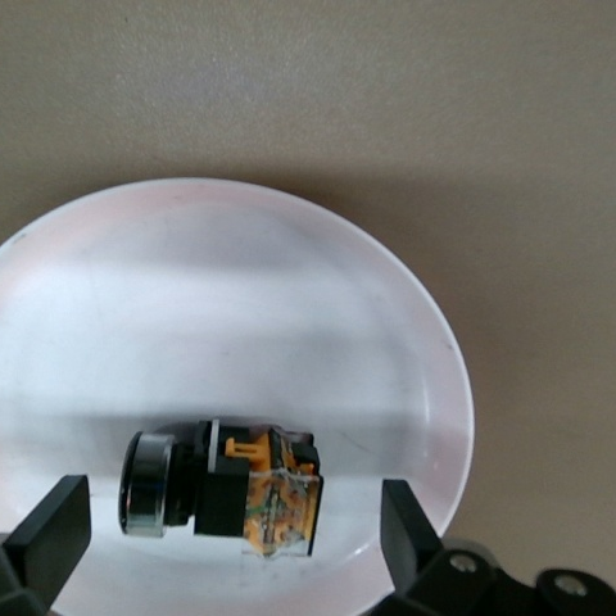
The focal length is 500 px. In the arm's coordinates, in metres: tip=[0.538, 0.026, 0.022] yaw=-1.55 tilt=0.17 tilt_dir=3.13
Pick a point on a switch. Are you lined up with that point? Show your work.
Switch: at (225, 494)
Where the gripper would land: (240, 490)
Offset right in the image ≈ -0.005 m
Offset up in the image ≈ -0.001 m
Image right, in the arm's axes = (cos(yaw), sin(yaw)) = (cos(-1.55), sin(-1.55)) = (0.021, -1.000)
Image up, in the arm's axes = (-sin(yaw), cos(yaw)) = (1.000, 0.021)
Move = offset right · image right + offset up · image up = -0.005 · (0.021, -1.000) + (-0.001) · (1.000, 0.021) = (-0.001, 0.005) m
New position = tip + move = (0.538, 0.026) + (-0.001, 0.005) = (0.537, 0.031) m
Distance to move = √((-0.001)² + 0.005²) = 0.005 m
Lined up (within 0.02 m)? 0.005 < 0.02, so yes
